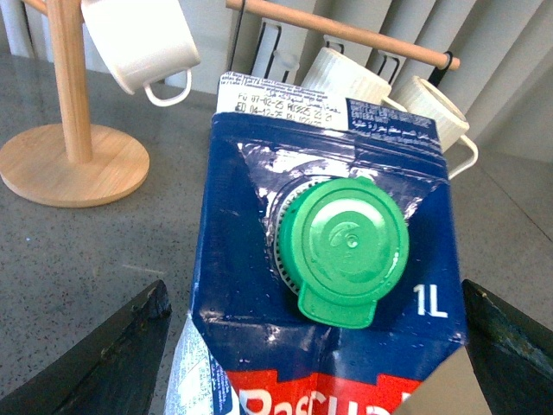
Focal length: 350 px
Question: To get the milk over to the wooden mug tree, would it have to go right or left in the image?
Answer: left

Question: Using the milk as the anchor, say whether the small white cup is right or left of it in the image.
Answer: left

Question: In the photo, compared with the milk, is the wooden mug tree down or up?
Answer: up

